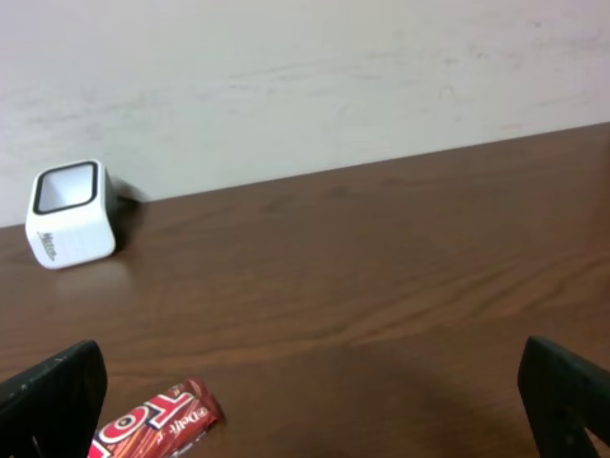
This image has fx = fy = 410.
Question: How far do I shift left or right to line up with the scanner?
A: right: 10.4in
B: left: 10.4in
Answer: B

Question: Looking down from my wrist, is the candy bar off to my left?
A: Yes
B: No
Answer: A

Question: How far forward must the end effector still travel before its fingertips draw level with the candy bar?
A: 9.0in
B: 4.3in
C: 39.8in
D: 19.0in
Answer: B

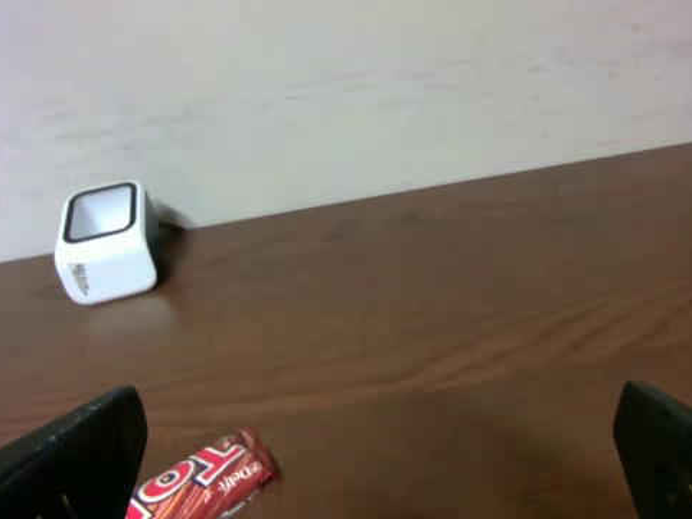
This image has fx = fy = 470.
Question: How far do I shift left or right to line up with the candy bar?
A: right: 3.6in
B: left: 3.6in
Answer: B

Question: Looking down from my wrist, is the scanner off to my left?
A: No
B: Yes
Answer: B

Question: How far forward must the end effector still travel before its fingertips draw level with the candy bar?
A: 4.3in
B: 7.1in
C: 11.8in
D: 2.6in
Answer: A

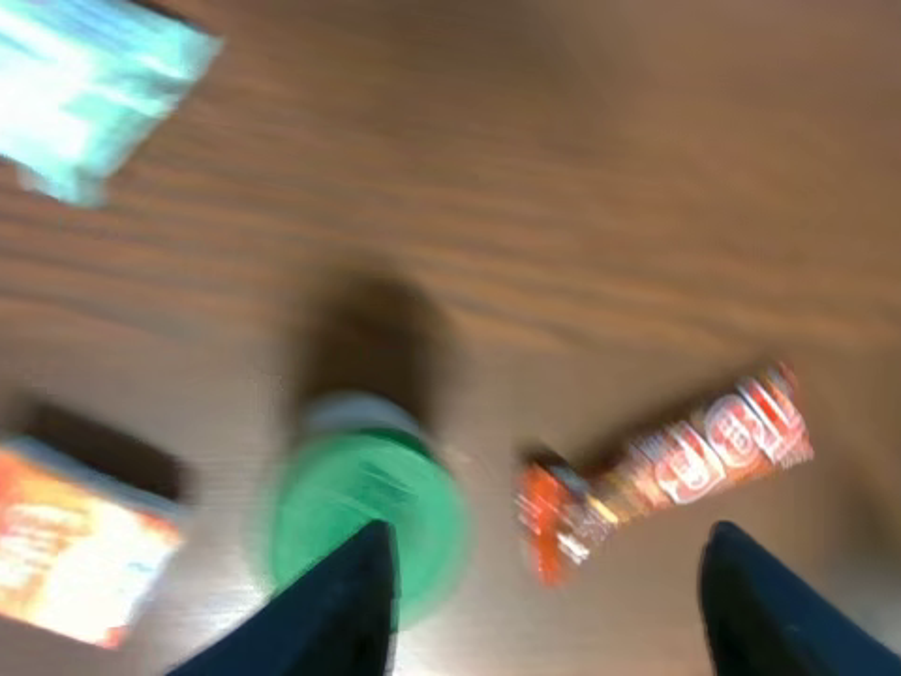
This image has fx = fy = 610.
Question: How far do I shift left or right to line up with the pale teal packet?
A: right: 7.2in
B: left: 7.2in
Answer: B

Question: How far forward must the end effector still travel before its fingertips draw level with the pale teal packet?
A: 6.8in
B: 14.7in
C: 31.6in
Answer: A

